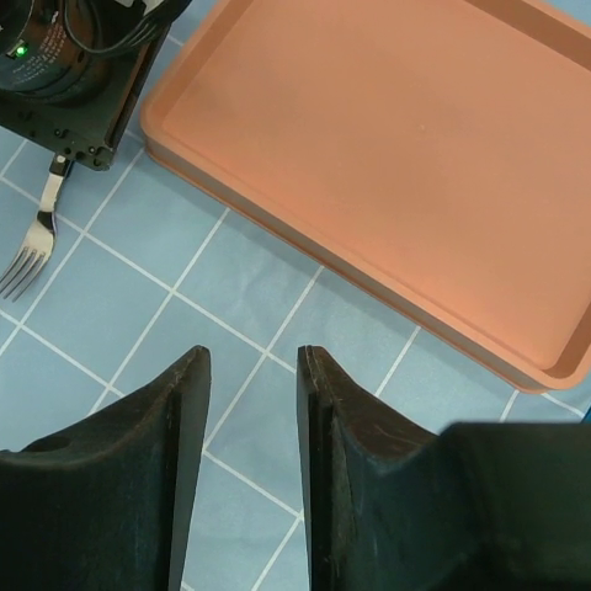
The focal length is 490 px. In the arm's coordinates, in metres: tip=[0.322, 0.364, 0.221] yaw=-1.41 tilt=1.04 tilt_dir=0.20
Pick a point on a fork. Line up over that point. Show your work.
Fork: pixel (30, 259)
Spot straight below the gripper: (281, 367)
Offset right in the picture ~ -0.186 m
Offset up in the picture ~ 0.081 m
Picture right, in the arm's axes = (cos(yaw), sin(yaw)) = (cos(-1.41), sin(-1.41)) = (0.160, -0.987)
Picture up, in the arm's axes = (-sin(yaw), cos(yaw)) = (0.987, 0.160)
Move = offset right * picture right + offset up * picture up = -0.186 * (0.160, -0.987) + 0.081 * (0.987, 0.160) = (0.050, 0.197) m
Target = tip + move = (0.322, 0.364) + (0.050, 0.197) = (0.372, 0.561) m
Length of the move = sqrt(0.050**2 + 0.197**2) = 0.203 m
Lined up already (within 0.02 m)? 0.203 >= 0.02, so no
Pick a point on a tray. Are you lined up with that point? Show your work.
Tray: pixel (466, 154)
Spot straight below the gripper: (281, 367)
Offset right in the picture ~ 0.135 m
Offset up in the picture ~ 0.150 m
Picture right, in the arm's axes = (cos(yaw), sin(yaw)) = (cos(-1.41), sin(-1.41)) = (0.160, -0.987)
Picture up, in the arm's axes = (-sin(yaw), cos(yaw)) = (0.987, 0.160)
Move = offset right * picture right + offset up * picture up = 0.135 * (0.160, -0.987) + 0.150 * (0.987, 0.160) = (0.170, -0.109) m
Target = tip + move = (0.322, 0.364) + (0.170, -0.109) = (0.492, 0.255) m
Length of the move = sqrt(0.170**2 + (-0.109)**2) = 0.202 m
Lined up (within 0.02 m)? 0.202 >= 0.02, so no
